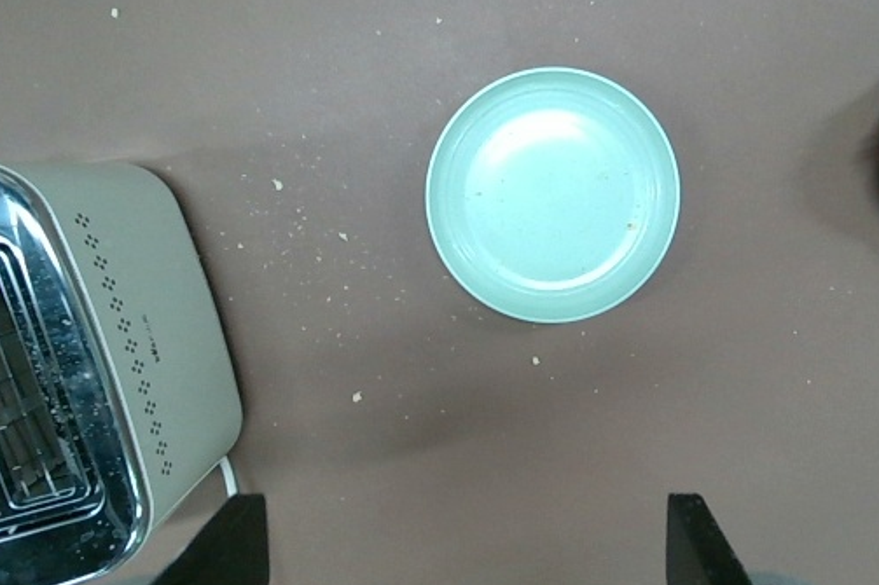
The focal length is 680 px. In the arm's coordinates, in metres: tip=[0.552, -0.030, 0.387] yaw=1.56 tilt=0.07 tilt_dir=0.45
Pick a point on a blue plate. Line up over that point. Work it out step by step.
Blue plate: pixel (551, 184)
Where the gripper would land: (485, 259)
Gap right in the image ~ 0.054 m
Gap up in the image ~ 0.059 m
Image right, in the arm's axes = (cos(yaw), sin(yaw)) = (cos(1.56), sin(1.56)) = (0.011, 1.000)
Image up, in the arm's axes = (-sin(yaw), cos(yaw)) = (-1.000, 0.011)
Move = gap right * image right + gap up * image up = 0.054 * (0.011, 1.000) + 0.059 * (-1.000, 0.011) = (-0.058, 0.055) m
New position = tip + move = (0.552, -0.030) + (-0.058, 0.055) = (0.494, 0.025) m
Length of the move = sqrt((-0.058)**2 + 0.055**2) = 0.080 m
Lined up before moving (within 0.02 m)? 0.080 >= 0.02, so no
